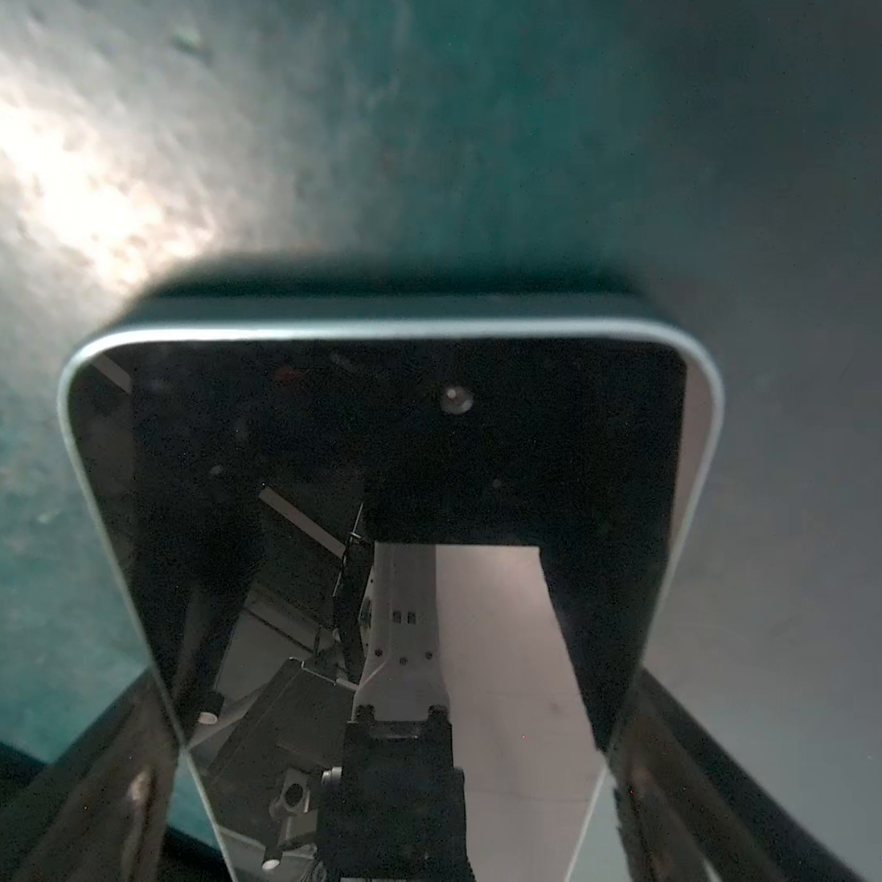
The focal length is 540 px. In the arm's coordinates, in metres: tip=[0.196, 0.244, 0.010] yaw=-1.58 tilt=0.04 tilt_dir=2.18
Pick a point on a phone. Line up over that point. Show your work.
Phone: at (393, 491)
Where the gripper would land: (379, 695)
Offset right in the picture ≈ 0.002 m
Offset up in the picture ≈ 0.046 m
Picture right, in the arm's axes = (cos(yaw), sin(yaw)) = (cos(-1.58), sin(-1.58)) = (-0.009, -1.000)
Picture up, in the arm's axes = (-sin(yaw), cos(yaw)) = (1.000, -0.009)
Move = offset right × picture right + offset up × picture up = 0.002 × (-0.009, -1.000) + 0.046 × (1.000, -0.009) = (0.046, -0.002) m
New position = tip + move = (0.196, 0.244) + (0.046, -0.002) = (0.242, 0.242) m
Length of the move = √(0.046² + (-0.002)²) = 0.046 m
Lined up to begin with (within 0.02 m)? 0.046 ≥ 0.02, so no
